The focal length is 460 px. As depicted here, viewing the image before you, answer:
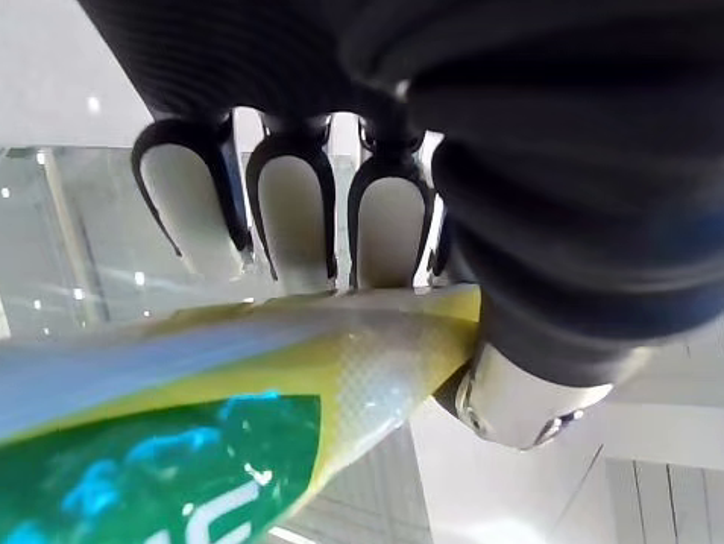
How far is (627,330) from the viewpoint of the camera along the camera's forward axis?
0.06 meters

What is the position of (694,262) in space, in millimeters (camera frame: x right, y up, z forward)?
(38, 1, 52)

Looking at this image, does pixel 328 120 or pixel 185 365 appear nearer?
pixel 185 365

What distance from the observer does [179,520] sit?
2.32 inches

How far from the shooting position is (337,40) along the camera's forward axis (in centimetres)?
6.5

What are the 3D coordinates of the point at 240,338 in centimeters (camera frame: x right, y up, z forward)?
(-2.0, -1.1, 7.6)

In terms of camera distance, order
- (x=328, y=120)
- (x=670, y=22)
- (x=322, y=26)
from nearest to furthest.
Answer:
(x=670, y=22) → (x=322, y=26) → (x=328, y=120)

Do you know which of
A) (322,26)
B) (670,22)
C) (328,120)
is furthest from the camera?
(328,120)

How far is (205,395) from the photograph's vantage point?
0.07 metres

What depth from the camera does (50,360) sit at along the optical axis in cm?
6.0

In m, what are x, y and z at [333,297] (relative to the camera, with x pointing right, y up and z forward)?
(-0.006, -0.006, 0.100)

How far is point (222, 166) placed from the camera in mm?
99

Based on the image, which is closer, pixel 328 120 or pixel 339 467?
pixel 339 467

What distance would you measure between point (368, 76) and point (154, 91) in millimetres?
42

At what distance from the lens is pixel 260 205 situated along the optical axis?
0.363 feet

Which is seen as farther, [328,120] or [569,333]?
[328,120]

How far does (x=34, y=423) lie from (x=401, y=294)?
0.07 m

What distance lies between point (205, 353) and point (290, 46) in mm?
49

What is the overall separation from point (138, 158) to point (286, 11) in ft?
0.15

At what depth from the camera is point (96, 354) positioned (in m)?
0.06

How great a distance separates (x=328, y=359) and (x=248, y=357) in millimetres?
15

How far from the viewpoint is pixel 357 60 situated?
6.4 centimetres

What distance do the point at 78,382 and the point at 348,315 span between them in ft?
0.16
